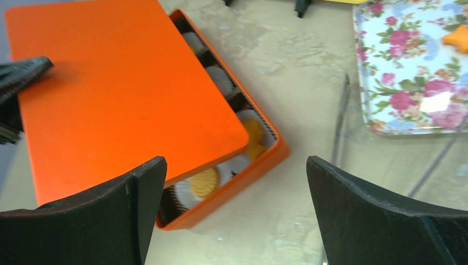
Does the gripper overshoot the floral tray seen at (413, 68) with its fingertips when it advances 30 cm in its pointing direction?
yes

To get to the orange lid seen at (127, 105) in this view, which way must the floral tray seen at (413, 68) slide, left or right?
left

